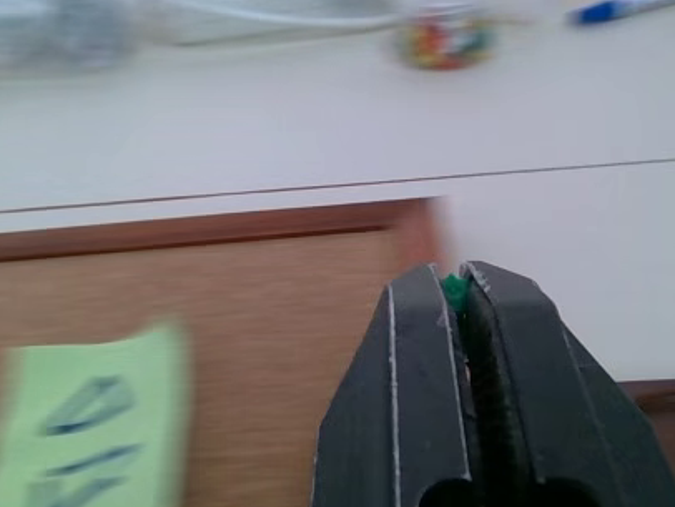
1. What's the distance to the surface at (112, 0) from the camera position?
Roughly 17.8 in.
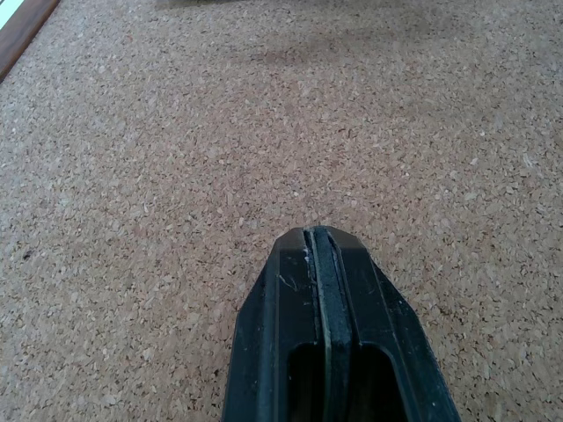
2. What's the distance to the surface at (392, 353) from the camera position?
Roughly 2.2 in.
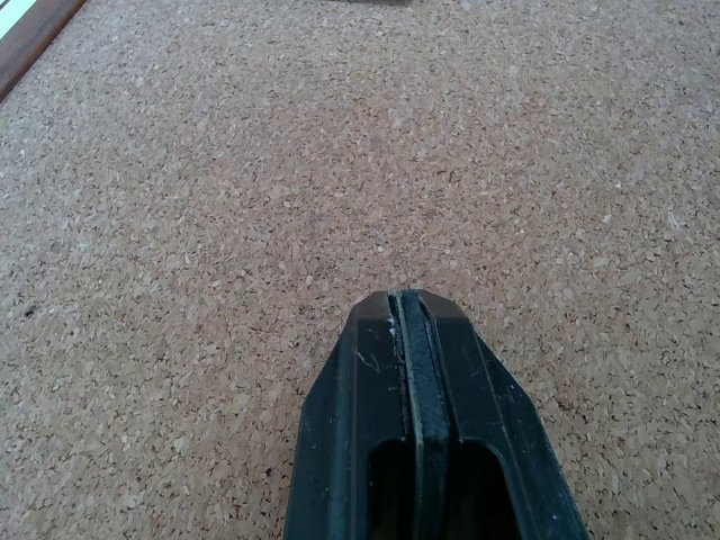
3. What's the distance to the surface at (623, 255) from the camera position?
Roughly 4.4 in.
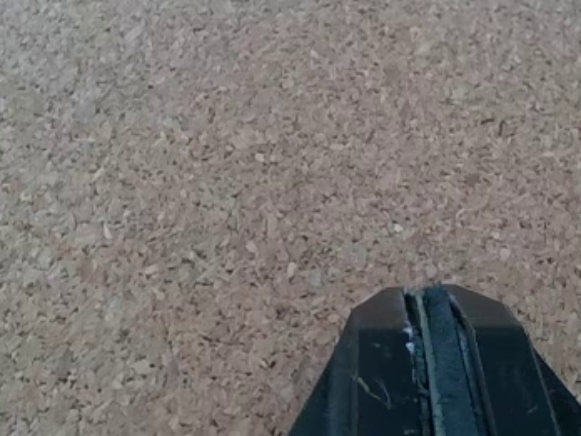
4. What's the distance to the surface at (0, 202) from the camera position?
Roughly 5.1 in.
